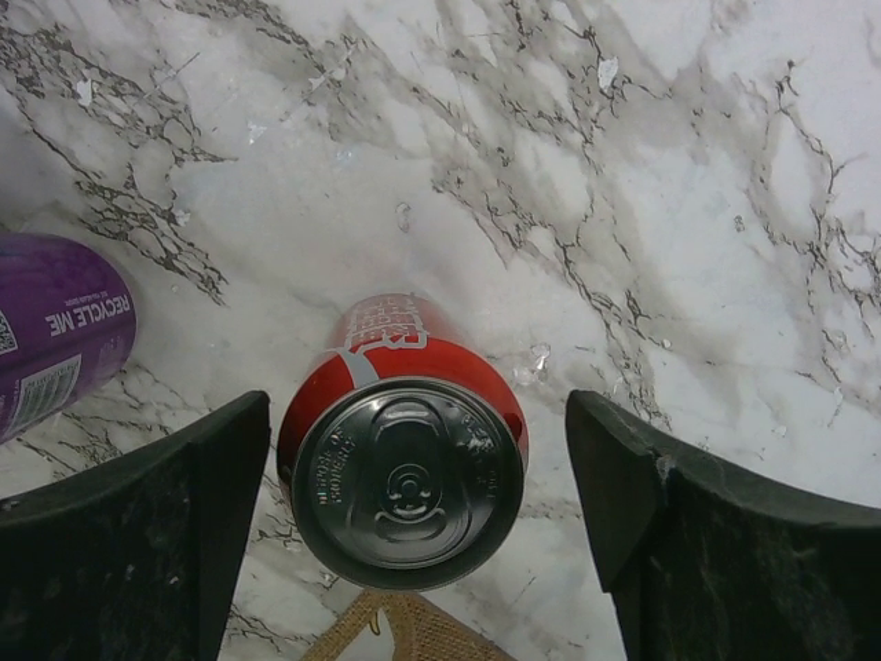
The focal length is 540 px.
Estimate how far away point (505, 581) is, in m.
0.265
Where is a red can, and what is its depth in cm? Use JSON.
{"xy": [406, 441], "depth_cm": 12.2}
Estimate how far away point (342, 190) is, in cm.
22.0
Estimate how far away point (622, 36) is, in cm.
22.2
